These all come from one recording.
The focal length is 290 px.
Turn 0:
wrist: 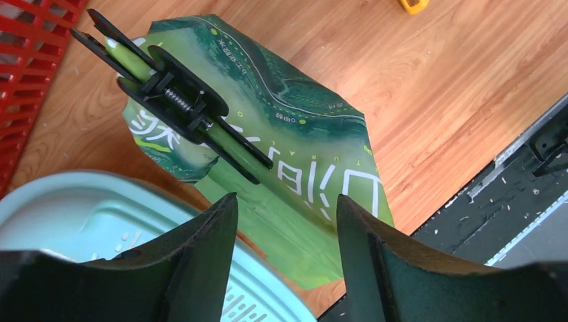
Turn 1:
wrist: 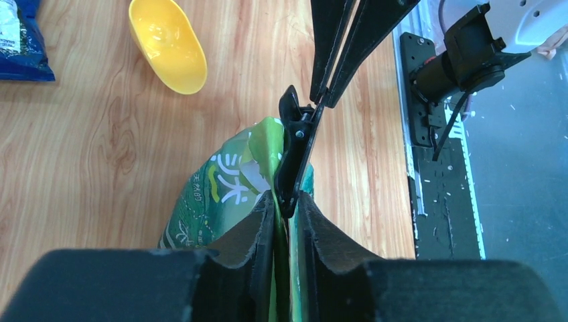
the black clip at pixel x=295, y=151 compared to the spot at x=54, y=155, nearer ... the black clip at pixel x=295, y=151
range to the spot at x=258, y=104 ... 36.0 cm
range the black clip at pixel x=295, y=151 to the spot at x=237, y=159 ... 4.7 cm
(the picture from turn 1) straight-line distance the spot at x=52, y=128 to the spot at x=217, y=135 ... 15.5 cm
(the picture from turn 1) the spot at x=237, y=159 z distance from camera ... 17.3 cm
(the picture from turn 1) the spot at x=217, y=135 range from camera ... 33.0 cm
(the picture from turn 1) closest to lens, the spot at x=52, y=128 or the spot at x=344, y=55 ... the spot at x=344, y=55
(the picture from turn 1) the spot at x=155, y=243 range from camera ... 28.1 cm
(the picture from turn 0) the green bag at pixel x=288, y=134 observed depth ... 18.9 cm
